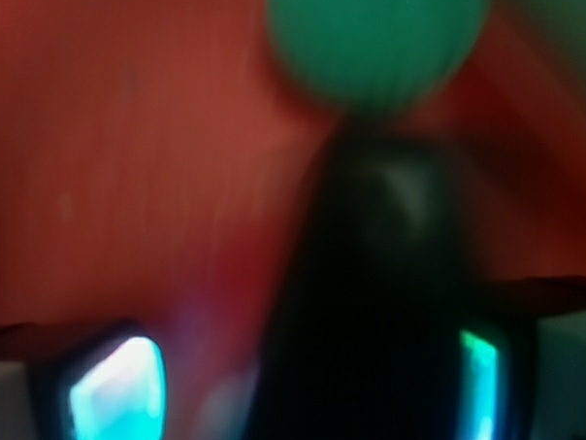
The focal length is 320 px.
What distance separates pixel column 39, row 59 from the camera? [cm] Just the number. 7.2
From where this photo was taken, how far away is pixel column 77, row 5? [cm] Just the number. 7.4
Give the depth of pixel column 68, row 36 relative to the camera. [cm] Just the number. 7.4
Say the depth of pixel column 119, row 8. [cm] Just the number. 7.5
